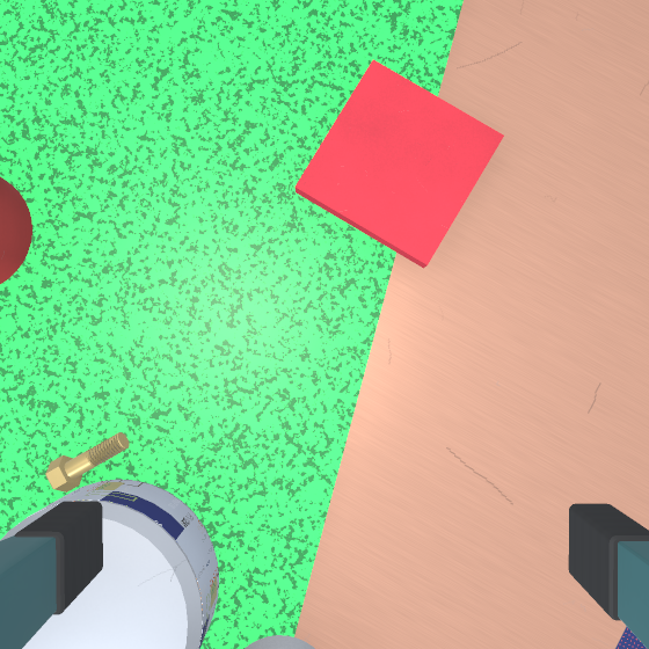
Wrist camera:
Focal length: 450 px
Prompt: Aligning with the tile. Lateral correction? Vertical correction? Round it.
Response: 3 cm right; 12 cm up.

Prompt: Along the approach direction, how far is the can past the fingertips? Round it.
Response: 6 cm.

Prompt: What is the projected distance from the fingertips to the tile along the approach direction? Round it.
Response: 10 cm.

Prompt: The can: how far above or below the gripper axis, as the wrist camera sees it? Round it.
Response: 4 cm down.

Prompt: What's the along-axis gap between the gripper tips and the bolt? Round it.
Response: 8 cm.

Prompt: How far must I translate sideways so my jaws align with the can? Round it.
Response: 7 cm left.

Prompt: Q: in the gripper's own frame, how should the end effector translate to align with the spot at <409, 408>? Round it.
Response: 3 cm right; 1 cm up.

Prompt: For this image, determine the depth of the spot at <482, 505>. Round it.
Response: 20 cm.

